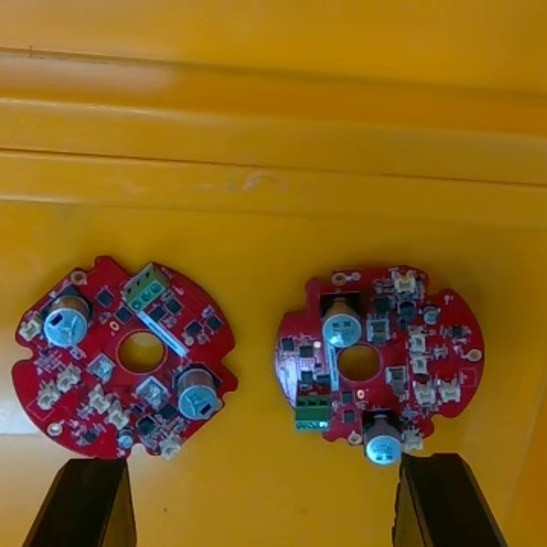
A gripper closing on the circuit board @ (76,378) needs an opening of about 0.091 meters.
